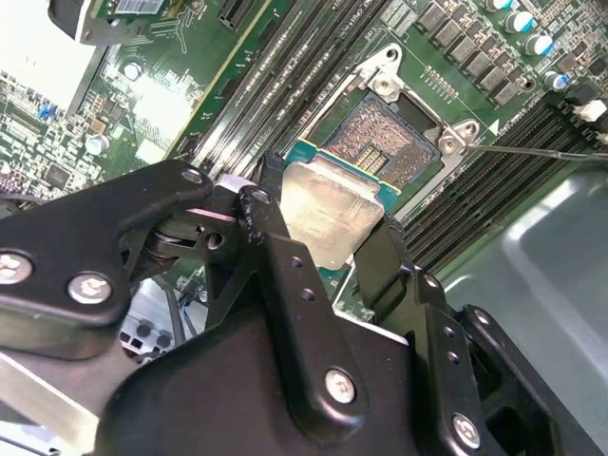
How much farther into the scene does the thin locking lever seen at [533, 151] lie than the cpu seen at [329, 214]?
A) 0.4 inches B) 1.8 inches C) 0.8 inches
B) 1.8 inches
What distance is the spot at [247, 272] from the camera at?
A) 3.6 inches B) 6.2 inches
A) 3.6 inches
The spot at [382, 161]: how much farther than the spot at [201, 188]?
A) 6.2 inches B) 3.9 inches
B) 3.9 inches
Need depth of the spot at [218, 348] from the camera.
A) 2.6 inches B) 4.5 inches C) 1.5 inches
A) 2.6 inches
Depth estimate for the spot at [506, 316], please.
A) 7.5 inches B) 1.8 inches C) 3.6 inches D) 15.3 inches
A) 7.5 inches
